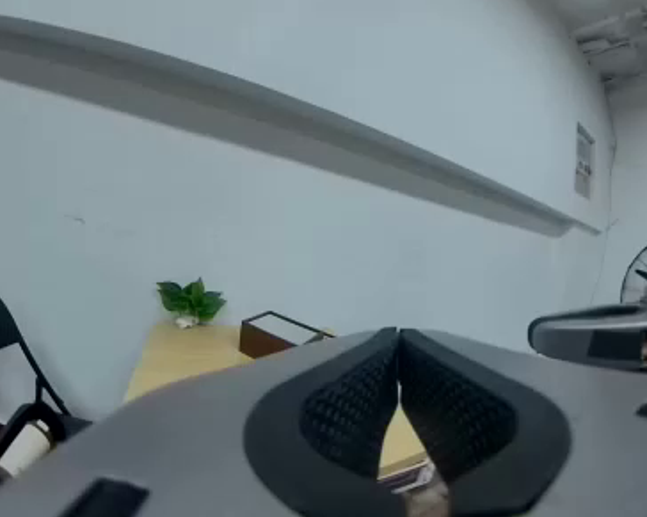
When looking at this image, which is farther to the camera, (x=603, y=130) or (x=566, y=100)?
(x=603, y=130)

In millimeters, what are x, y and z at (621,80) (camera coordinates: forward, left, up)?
(1291, -3121, 1795)

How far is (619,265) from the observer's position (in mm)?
1600

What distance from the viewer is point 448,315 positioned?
1.305 m

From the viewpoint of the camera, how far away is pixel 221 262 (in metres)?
0.927

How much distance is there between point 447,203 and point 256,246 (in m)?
0.866

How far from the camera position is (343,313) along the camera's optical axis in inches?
43.58

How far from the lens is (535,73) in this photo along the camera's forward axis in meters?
1.044

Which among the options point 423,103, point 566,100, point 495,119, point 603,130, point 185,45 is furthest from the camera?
point 603,130

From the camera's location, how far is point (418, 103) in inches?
33.40

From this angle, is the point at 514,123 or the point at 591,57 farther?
the point at 591,57

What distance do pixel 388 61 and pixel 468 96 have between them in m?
0.439

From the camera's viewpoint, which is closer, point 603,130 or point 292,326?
point 292,326

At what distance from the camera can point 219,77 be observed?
0.681 m

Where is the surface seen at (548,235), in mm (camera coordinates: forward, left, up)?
(1537, -1639, 98)

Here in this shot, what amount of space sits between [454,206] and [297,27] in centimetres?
103.1

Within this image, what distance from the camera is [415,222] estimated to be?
112.8 cm

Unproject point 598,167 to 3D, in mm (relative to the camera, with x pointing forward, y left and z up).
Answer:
(1514, -2460, 717)

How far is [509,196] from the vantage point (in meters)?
1.257

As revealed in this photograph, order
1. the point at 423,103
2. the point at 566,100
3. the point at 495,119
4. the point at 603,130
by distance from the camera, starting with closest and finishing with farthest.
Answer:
the point at 423,103 < the point at 495,119 < the point at 566,100 < the point at 603,130

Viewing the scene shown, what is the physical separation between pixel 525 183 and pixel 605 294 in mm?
1865

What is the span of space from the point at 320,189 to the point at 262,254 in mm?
311

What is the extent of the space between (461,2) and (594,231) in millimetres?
2402
